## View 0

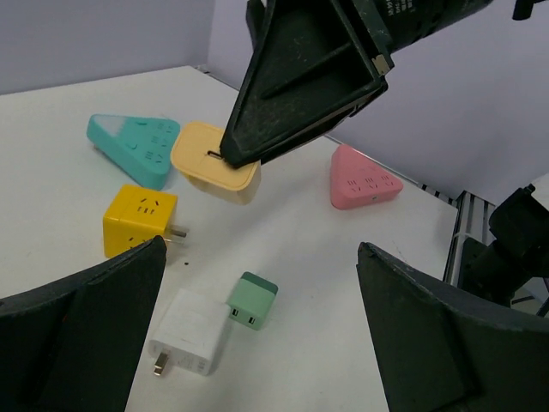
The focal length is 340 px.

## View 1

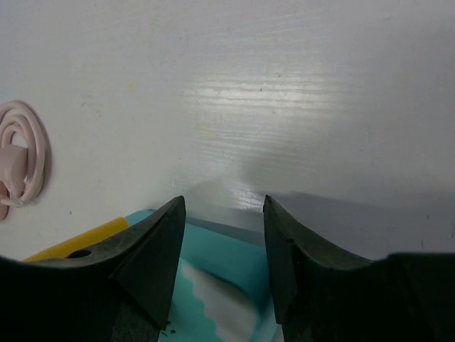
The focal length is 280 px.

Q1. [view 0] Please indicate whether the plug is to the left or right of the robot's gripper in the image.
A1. left

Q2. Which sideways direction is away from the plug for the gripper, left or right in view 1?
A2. right

